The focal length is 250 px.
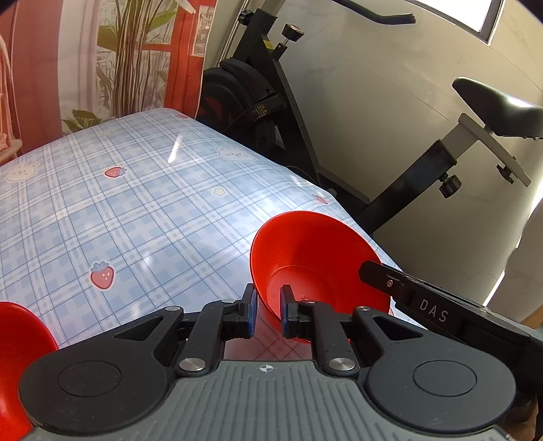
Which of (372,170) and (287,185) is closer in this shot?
(287,185)

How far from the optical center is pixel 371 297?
18.8 centimetres

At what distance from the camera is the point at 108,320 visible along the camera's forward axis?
0.169 m

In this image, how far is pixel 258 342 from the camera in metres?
0.196

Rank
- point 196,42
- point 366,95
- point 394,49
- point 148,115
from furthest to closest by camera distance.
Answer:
point 366,95
point 394,49
point 196,42
point 148,115

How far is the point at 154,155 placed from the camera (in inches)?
12.98

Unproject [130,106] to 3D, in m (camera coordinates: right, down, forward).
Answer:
(-0.343, -0.312, 0.520)

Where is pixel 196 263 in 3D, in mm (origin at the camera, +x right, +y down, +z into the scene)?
(-66, 32, 233)

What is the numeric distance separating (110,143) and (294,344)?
0.376m

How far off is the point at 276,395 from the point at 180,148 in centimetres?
37.2

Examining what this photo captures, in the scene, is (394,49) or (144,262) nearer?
(144,262)

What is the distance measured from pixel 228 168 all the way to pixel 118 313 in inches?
9.58

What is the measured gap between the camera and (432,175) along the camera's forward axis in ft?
1.438

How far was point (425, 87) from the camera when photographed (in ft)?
1.844

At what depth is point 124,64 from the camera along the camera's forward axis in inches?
16.62

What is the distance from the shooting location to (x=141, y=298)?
7.59 inches

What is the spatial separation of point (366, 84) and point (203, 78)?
1.753 ft

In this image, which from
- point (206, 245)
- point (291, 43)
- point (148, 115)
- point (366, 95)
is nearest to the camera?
point (206, 245)

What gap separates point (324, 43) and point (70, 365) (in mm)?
976

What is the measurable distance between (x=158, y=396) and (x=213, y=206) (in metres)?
0.258

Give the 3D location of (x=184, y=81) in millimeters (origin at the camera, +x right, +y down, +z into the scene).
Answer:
(-216, -389, 563)

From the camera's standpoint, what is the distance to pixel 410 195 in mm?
490

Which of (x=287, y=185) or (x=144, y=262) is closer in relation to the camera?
(x=144, y=262)
